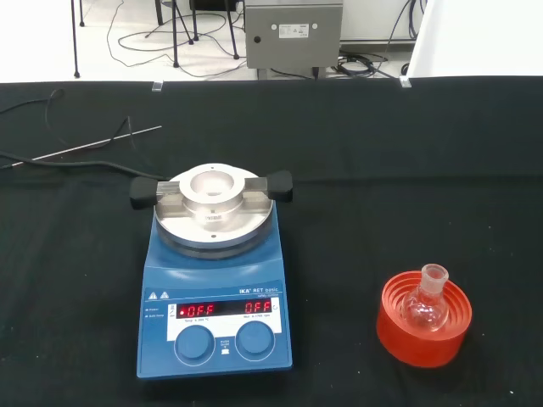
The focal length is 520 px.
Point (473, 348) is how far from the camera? 58 centimeters
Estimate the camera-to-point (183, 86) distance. 104 centimeters
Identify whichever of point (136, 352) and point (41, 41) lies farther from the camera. point (41, 41)
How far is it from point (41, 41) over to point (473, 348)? 285 centimeters
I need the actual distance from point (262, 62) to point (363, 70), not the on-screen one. 63 centimeters
